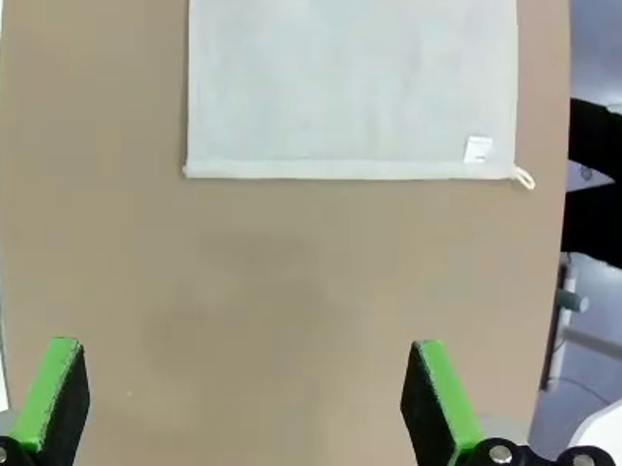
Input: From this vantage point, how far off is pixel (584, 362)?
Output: The depth is 205.6 cm.
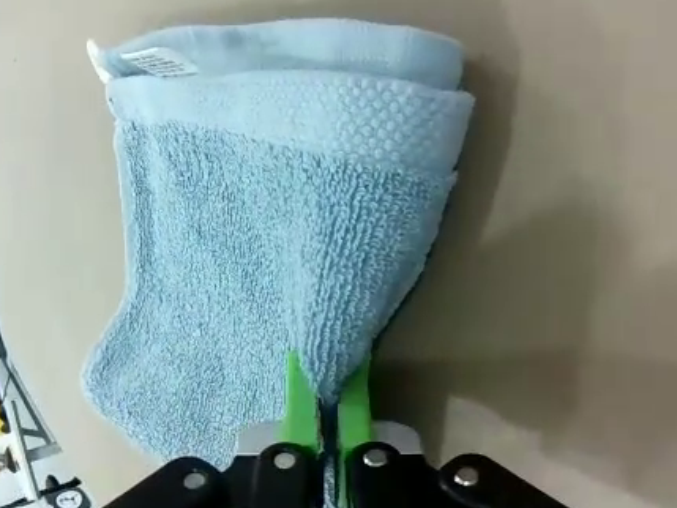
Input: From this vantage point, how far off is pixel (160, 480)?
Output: The depth is 9.5 cm.
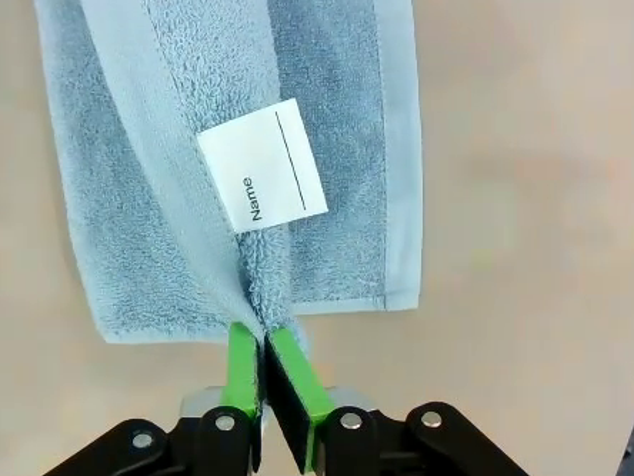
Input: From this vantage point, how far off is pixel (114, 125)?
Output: The depth is 21.6 cm.
